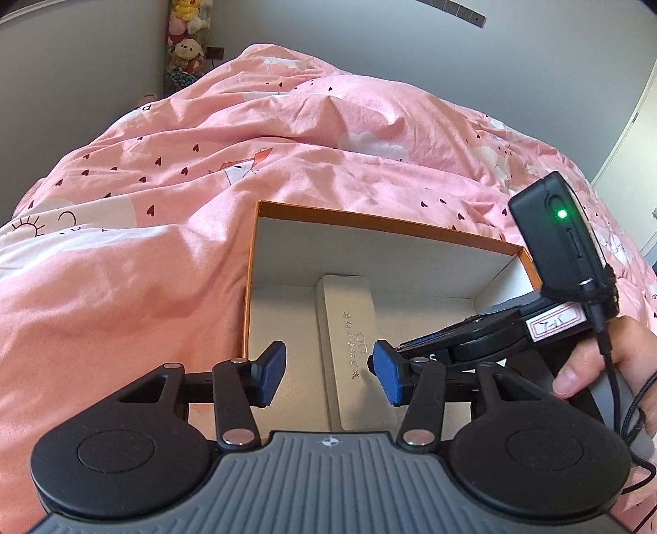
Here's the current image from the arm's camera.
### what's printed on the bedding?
it has little dark hearts and cartoon-like shapes on it.

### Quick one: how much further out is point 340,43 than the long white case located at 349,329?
1.171 m

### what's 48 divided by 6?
it's 8

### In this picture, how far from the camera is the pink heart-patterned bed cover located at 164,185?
0.357 m

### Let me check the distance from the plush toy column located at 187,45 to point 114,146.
1.586 m

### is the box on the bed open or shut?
open at the top

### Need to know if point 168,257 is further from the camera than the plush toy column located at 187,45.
Nope

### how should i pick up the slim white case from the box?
grip it gently by its long sides

